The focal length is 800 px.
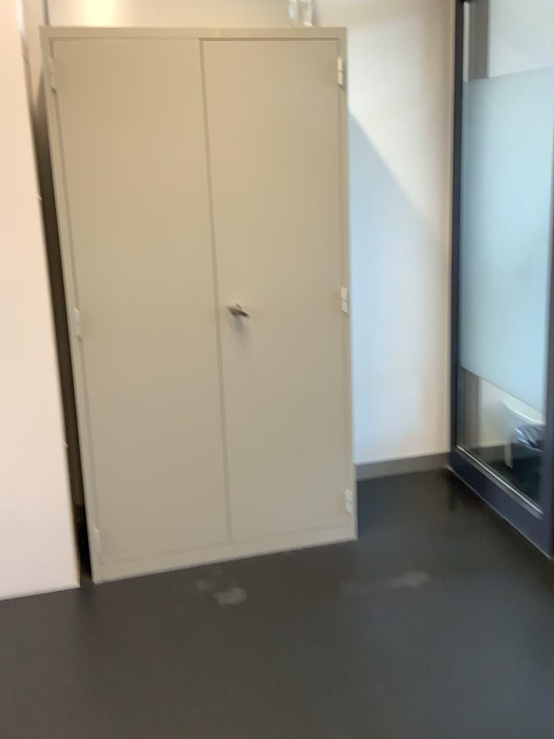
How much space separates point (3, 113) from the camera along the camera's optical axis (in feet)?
8.24

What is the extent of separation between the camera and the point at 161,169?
8.68 ft

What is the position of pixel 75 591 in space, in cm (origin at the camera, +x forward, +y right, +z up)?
(291, -71, -78)

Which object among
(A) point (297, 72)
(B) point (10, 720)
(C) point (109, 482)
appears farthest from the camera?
(C) point (109, 482)

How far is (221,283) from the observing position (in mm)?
2797

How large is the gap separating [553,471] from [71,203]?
1921 mm

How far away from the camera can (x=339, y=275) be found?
2880 mm

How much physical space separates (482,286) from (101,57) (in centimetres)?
191

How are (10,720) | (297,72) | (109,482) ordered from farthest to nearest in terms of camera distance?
(109,482) > (297,72) > (10,720)

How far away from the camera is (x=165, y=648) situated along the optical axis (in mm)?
2565

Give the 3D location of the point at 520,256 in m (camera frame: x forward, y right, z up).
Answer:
(3.37, 1.03, 0.48)

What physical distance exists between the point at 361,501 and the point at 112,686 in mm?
1457

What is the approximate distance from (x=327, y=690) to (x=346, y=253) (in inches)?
68.4

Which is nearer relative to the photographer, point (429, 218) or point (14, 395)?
point (14, 395)

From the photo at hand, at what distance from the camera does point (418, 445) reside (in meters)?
3.77

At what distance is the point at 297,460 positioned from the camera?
3.05 metres

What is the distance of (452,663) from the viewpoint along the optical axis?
2.43 meters

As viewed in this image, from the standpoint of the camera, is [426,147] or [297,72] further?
[426,147]

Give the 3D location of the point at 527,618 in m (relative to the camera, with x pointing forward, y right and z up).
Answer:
(2.64, 0.81, -0.80)

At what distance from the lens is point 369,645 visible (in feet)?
8.33

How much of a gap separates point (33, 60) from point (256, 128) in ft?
2.41

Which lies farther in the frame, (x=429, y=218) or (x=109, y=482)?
(x=429, y=218)

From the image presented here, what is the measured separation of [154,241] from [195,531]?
3.56 ft
